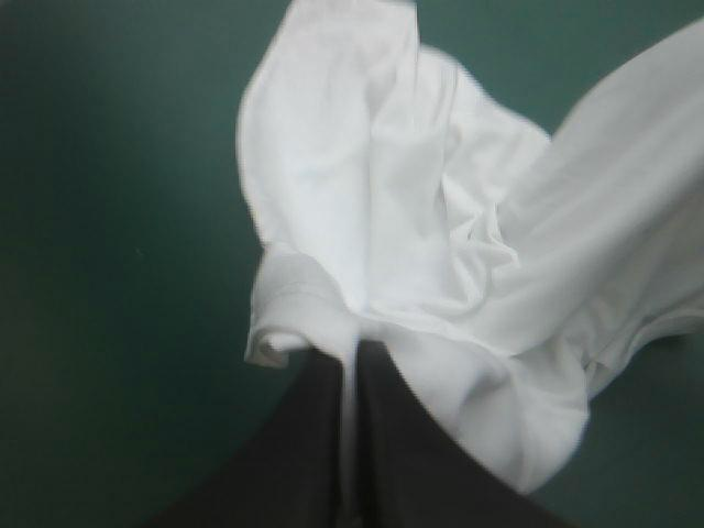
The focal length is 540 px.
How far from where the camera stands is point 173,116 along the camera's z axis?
1.700 feet

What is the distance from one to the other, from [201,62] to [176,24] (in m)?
0.058

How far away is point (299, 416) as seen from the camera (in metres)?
0.085

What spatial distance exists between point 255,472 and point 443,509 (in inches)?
0.95

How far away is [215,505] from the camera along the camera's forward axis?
0.204 feet

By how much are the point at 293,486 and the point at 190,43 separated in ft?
1.837

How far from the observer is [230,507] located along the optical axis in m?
0.061

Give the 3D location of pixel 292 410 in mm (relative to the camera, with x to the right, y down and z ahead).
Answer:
(-9, 28, 88)

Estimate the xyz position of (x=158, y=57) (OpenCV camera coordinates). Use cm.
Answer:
(-18.8, -18.0, 54.8)

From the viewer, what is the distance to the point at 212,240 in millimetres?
463

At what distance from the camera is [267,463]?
72mm

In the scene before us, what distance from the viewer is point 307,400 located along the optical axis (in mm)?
90

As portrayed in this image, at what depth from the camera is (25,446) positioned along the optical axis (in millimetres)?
403

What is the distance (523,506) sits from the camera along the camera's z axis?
0.203 feet

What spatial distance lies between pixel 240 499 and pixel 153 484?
379mm

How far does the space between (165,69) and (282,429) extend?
20.75 inches

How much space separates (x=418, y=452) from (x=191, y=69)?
0.531 meters

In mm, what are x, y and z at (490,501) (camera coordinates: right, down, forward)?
(16, 30, 63)
